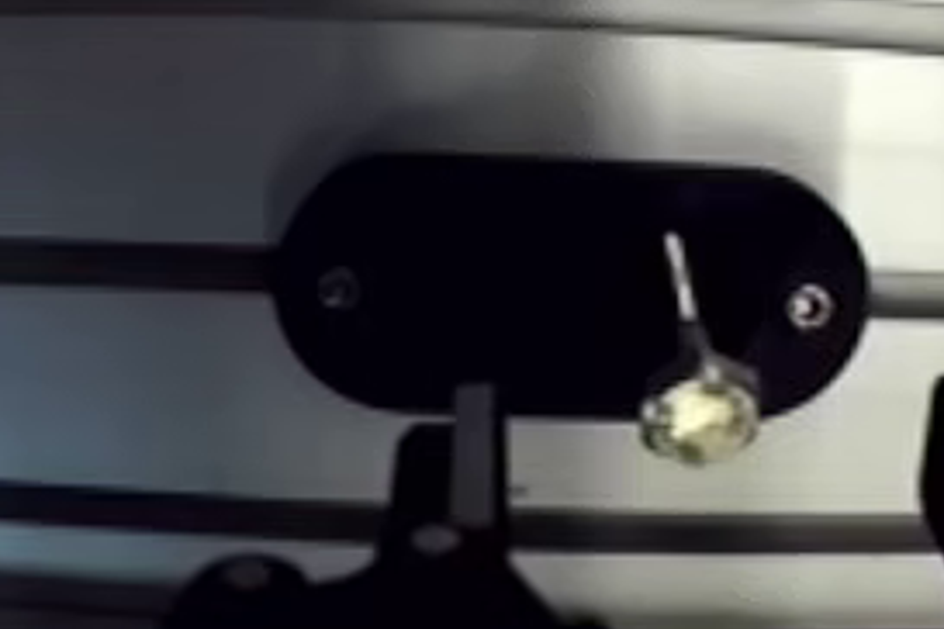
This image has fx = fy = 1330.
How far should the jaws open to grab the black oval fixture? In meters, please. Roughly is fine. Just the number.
0.04
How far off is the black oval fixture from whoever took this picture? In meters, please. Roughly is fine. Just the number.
0.23
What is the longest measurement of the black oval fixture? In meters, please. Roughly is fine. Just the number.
0.10
